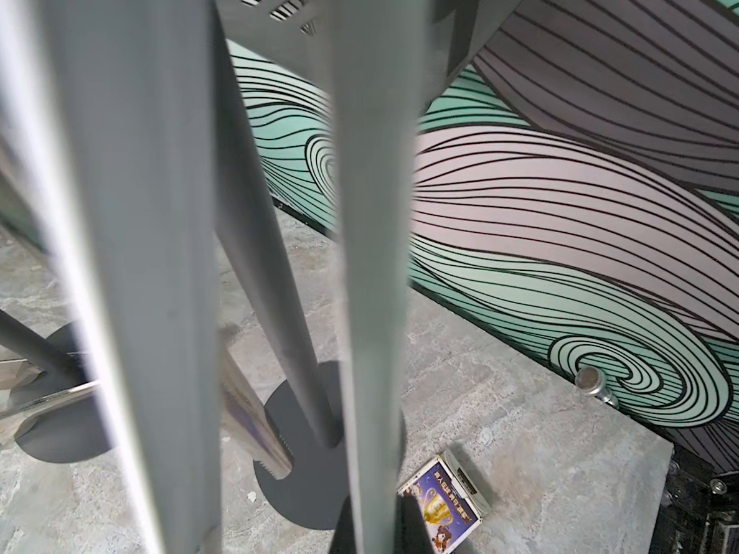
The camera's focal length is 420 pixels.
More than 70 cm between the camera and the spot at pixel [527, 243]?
no

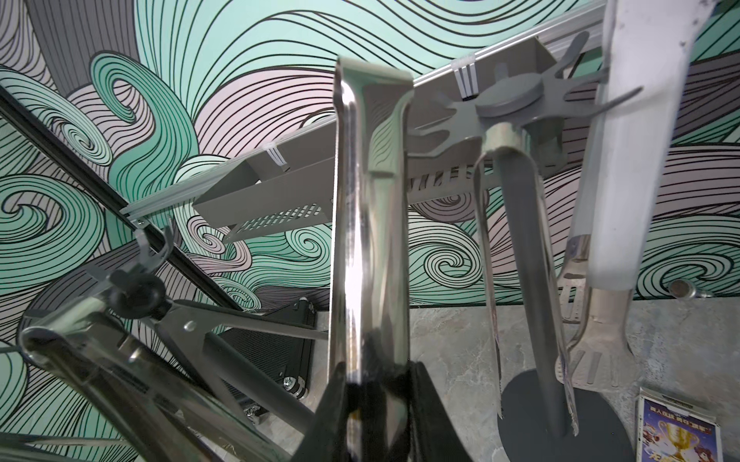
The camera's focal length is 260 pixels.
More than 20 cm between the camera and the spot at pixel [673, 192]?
yes

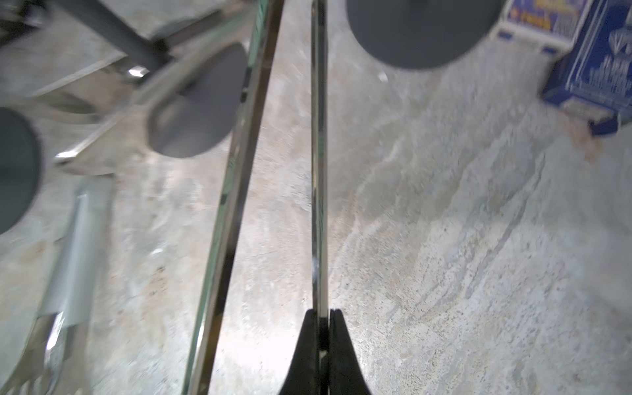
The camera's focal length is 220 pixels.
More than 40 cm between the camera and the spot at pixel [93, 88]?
no

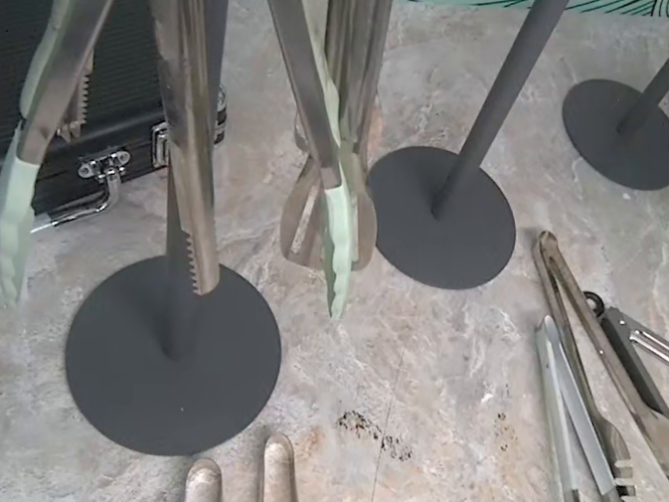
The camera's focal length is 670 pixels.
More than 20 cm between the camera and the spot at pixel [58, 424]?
yes

